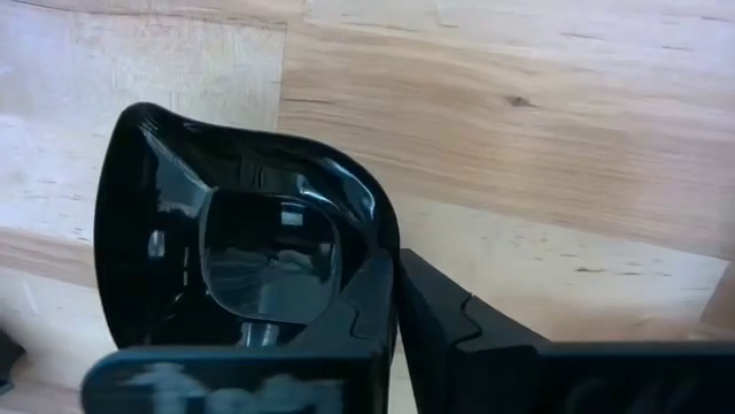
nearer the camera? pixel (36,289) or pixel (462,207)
pixel (462,207)
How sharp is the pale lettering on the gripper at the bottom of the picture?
blurry and hard to read
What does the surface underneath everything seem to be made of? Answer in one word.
wood
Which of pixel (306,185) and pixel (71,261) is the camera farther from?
pixel (71,261)
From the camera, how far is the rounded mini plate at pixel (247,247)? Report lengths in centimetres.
11.5 cm
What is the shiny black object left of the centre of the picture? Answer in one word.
plate
